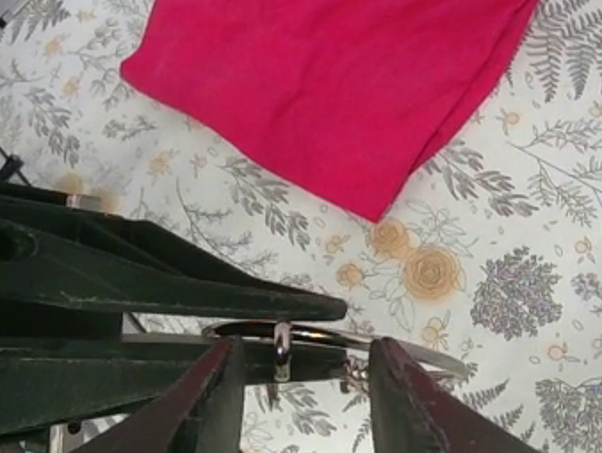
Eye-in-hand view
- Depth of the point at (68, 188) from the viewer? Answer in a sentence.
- I'd estimate 24.2 inches.
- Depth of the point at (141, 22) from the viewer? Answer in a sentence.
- I'd estimate 25.7 inches.
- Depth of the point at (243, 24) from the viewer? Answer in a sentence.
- I'd estimate 22.9 inches.
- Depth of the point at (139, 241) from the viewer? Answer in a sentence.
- I'd estimate 8.4 inches.
